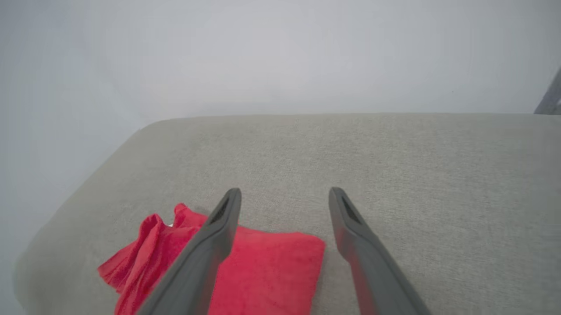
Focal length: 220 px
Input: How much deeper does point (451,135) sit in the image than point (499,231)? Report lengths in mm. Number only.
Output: 106
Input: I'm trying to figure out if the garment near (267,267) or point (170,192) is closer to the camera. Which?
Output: garment near (267,267)
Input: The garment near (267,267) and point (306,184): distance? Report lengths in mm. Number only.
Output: 130
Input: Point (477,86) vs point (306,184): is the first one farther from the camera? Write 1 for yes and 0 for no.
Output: 1
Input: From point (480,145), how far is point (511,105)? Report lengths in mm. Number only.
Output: 298
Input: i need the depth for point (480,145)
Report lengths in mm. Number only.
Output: 291
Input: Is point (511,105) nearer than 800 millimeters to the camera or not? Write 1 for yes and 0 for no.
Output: 1
